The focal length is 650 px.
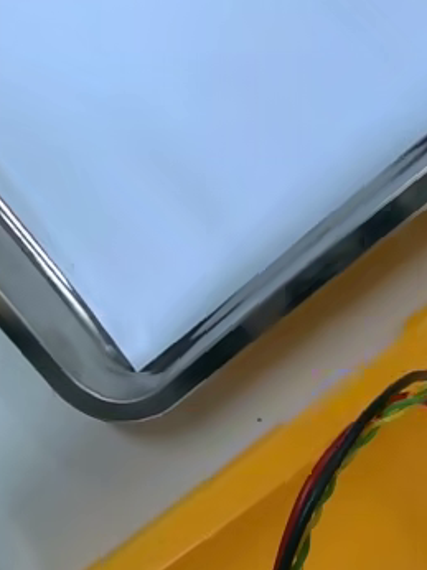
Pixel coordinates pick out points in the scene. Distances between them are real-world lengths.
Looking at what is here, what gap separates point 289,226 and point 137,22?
102 millimetres

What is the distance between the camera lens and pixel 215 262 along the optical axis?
28.3 centimetres

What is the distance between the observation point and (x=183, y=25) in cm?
27.6

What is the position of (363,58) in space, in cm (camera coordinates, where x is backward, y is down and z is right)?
(-26.0, -8.7, 5.8)

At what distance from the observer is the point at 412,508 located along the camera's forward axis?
27.6cm

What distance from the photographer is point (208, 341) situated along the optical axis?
26.4 centimetres

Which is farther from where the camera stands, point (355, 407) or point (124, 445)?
point (124, 445)

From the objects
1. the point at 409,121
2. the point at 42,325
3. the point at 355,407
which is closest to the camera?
the point at 355,407

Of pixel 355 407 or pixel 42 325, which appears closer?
pixel 355 407

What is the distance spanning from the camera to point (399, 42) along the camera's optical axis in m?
0.256

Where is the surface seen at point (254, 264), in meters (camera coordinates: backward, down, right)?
(-0.279, -0.008, 0.018)

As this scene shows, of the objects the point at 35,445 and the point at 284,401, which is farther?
the point at 35,445

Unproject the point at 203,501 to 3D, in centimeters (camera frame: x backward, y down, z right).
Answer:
(-22.9, 7.8, -0.4)

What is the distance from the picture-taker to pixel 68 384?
275 millimetres

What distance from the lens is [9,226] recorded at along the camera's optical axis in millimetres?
302

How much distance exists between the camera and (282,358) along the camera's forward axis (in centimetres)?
28.7

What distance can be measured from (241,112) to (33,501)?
0.212 meters

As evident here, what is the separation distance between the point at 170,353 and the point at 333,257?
8.7cm

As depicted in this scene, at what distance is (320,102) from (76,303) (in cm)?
13.5

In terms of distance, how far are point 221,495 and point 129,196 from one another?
0.134m

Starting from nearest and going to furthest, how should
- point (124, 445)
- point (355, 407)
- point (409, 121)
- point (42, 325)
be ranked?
point (355, 407) < point (409, 121) < point (42, 325) < point (124, 445)

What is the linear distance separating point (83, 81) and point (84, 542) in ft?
0.710

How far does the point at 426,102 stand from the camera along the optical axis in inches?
10.04
